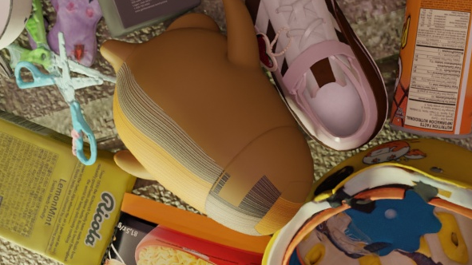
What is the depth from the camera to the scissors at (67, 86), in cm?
68.3
